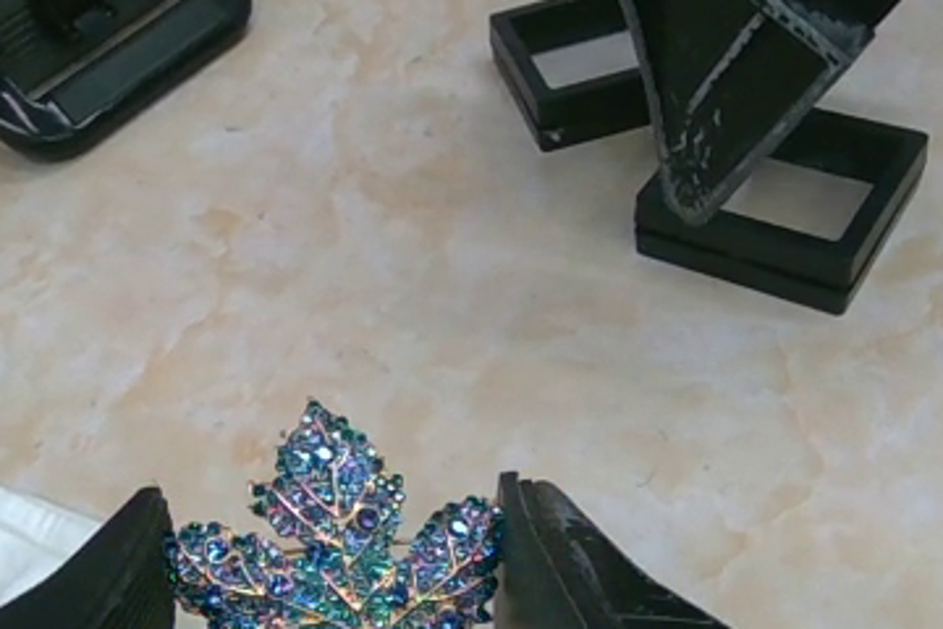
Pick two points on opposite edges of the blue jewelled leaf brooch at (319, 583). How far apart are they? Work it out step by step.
True size ≈ 3.7 cm
Endpoints: (207, 626), (499, 515)
Size in pixels = √((499 - 207)² + (626 - 515)²) = 312 px
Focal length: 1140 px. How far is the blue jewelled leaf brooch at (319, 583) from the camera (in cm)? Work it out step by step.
Depth = focal length · true size / size in pixels = 1140 · 3.7 / 312 = 13.5 cm
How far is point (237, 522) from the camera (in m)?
0.333
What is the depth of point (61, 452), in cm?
36.5
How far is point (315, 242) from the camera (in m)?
0.409
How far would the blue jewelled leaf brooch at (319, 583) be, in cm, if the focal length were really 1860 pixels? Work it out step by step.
Depth = focal length · true size / size in pixels = 1860 · 3.7 / 312 = 22.1 cm
